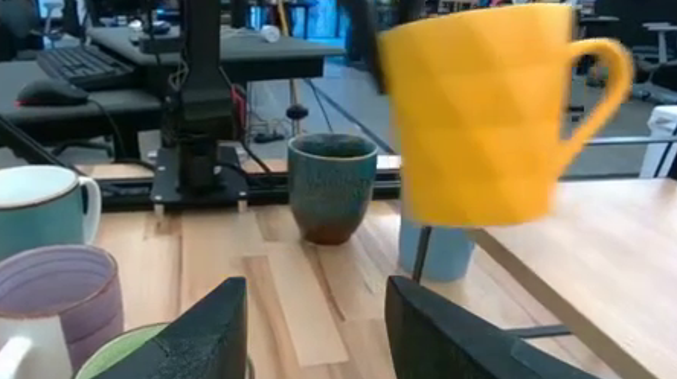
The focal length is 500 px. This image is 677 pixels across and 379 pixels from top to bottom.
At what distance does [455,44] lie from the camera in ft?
0.77

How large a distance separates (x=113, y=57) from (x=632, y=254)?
1.03 metres

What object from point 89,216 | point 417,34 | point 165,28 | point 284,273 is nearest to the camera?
point 417,34

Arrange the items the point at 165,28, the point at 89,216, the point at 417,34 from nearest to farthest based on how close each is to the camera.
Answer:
the point at 417,34
the point at 89,216
the point at 165,28

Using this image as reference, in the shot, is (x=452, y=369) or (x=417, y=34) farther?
(x=417, y=34)

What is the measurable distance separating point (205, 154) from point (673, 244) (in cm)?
49.2

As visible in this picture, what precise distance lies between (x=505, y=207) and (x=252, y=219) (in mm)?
415

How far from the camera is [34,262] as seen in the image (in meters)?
0.32

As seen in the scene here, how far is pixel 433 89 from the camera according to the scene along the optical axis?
247 mm

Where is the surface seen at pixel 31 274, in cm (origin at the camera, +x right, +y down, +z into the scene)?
(-21.2, 5.9, 31.6)

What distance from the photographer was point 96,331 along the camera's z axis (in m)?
0.29

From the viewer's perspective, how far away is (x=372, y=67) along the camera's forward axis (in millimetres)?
274

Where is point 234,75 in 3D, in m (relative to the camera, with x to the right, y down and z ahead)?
(-0.223, -0.241, 1.040)

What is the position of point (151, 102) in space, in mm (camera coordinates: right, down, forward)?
(-344, -160, 881)

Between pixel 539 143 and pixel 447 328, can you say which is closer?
pixel 447 328

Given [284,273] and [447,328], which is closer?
[447,328]

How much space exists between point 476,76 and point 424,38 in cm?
3.0

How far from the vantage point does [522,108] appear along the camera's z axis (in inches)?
9.38

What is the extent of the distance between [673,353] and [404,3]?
0.658 ft

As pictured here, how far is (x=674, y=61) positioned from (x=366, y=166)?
460.5 cm

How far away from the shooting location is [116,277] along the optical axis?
306 millimetres

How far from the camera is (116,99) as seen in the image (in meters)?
0.86

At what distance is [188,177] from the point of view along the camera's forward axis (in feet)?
2.08
